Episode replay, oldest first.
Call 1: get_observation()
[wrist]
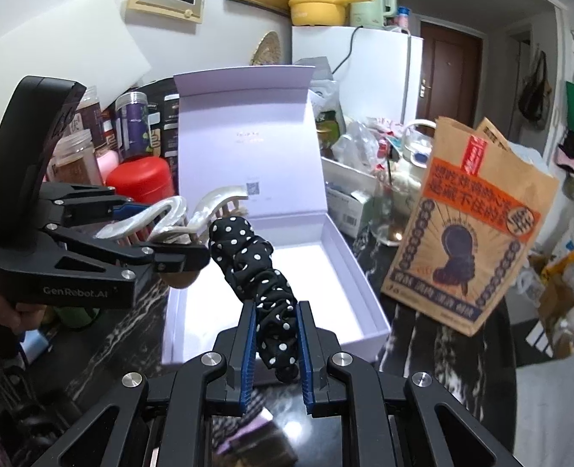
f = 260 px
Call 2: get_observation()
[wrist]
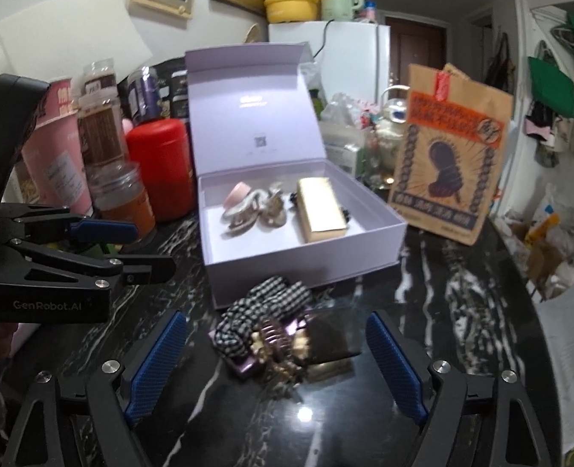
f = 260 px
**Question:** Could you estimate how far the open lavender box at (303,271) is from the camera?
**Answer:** Depth: 26.1 cm.

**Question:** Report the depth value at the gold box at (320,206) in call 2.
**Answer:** Looks like 32.6 cm.

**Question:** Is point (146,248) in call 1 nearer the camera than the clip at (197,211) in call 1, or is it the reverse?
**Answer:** Pretty sure it's point (146,248) in call 1.

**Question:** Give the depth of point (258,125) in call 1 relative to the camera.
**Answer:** It's about 39.1 cm away.

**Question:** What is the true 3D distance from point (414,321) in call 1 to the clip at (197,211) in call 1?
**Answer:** 29.5 cm

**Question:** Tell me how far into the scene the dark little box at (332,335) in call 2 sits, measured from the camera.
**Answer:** Maybe 18.7 cm.

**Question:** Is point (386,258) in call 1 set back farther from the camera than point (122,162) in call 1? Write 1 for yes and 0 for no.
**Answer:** 1

